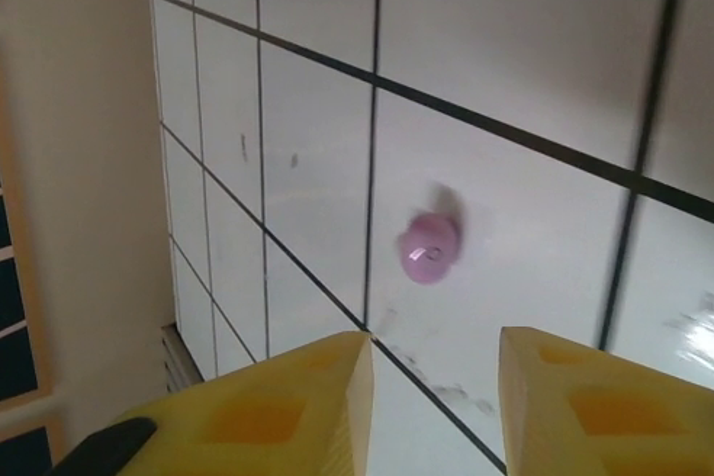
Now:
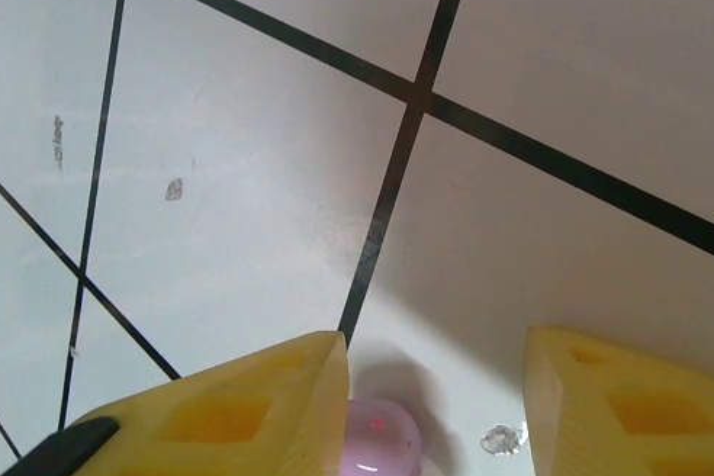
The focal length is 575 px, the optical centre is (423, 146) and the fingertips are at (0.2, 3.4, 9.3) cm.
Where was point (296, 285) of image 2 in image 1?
[350, 200]
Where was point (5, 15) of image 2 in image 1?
[213, 81]
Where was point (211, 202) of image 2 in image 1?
[311, 165]
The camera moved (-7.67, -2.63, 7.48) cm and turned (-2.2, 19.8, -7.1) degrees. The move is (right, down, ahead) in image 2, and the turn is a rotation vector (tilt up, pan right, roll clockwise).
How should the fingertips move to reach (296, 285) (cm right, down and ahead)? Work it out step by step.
Same point in image 1: (350, 200)
Lens distortion: small
Corrected for the turn = (350, 200) rotated by (2.2, -19.8, 7.1) degrees = (125, 159)
Parallax in x = 125 − 296 = -171 px
Pixels from centre = 125 − 423 = -298 px
Depth = (focal length × move right − pixels from centre × move ahead) / parallax = (575 × (-7.67) − (-298) × 7.48) / (-171) = (-4410.25 − (-2229.04)) / (-171) = -2181.21 / (-171) = 12.8 cm
Right of the camera = (x − centre x) × depth / focal length = (296 − 423) × 12.8 / 575 = -2.8 cm
Down from the camera = (y − centre y) × depth / focal length = (285 − 146) × 12.8 / 575 = 3.1 cm
Offset = (right, down, depth) − fingertips = (-2.8, 3.1, 12.8) − (0.2, 3.4, 9.3) = (-3.0, -0.3, 3.5) cm
Is that point where the fingertips would close? no
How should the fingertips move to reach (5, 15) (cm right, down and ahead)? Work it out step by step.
Same point in image 1: (213, 81)
Lens distortion: too large to triangulate
Depth by eye ≈ 19.5 cm
Right of the camera ≈ -14.4 cm
Down from the camera ≈ -4.5 cm
Offset = (right, down, depth) − fingertips = (-14.4, -4.5, 19.5) − (0.2, 3.4, 9.3) = (-14.6, -7.9, 10.2) cm
Is that point where the fingertips would close? no
